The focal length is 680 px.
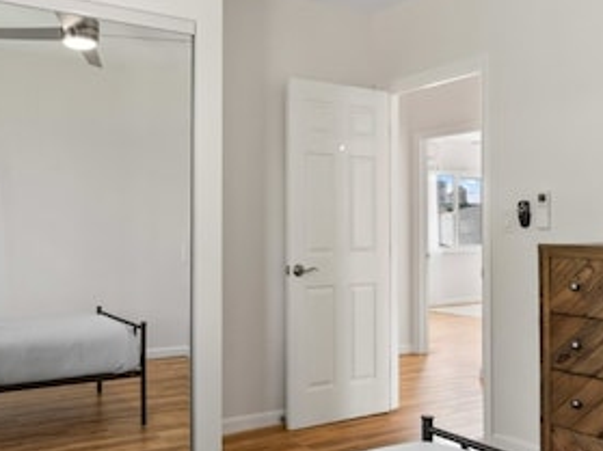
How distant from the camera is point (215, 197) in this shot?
3144mm

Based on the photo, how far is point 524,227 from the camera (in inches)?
144

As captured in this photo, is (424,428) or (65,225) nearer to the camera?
(424,428)

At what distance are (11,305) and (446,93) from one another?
16.2 feet

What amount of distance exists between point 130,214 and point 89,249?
244 mm

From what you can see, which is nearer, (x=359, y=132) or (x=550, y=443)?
(x=550, y=443)

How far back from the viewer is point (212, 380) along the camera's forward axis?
3.09 metres

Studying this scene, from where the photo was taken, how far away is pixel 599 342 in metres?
2.76

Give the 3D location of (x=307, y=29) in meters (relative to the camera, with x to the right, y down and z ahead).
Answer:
(0.03, -1.25, 4.43)

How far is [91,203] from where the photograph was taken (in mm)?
2903

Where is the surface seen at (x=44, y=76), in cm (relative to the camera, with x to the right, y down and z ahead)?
(-108, -62, 279)

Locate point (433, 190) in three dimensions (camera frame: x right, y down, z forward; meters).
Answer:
(1.83, -0.47, 9.82)

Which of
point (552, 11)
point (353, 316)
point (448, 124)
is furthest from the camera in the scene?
point (448, 124)

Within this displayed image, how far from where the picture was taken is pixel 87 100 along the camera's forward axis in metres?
2.90

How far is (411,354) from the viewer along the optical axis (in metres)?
6.56

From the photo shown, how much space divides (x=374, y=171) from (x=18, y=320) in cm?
259

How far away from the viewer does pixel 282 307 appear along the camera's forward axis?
13.8ft

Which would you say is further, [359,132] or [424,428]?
[359,132]

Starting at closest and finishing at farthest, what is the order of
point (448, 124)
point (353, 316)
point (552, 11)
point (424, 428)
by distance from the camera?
1. point (424, 428)
2. point (552, 11)
3. point (353, 316)
4. point (448, 124)

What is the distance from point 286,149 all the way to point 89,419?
6.69ft

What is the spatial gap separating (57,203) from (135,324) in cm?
65

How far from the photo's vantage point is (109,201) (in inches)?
116

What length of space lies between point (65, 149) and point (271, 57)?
1.78m
